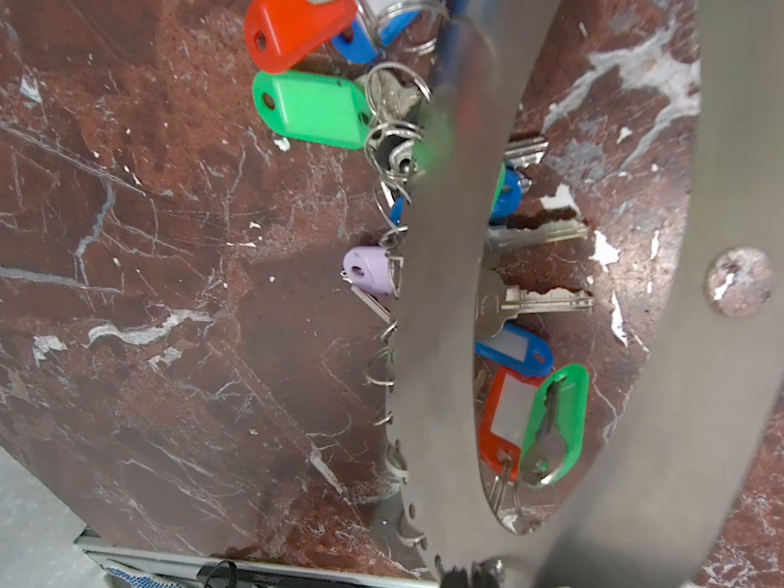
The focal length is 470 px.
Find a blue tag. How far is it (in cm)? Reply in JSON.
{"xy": [515, 348], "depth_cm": 18.3}
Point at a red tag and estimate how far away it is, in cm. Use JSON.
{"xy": [287, 26], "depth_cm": 14.7}
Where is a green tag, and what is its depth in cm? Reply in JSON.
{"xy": [310, 107], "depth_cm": 16.3}
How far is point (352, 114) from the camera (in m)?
0.16
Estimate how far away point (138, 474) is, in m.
0.40
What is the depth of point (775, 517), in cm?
21.2
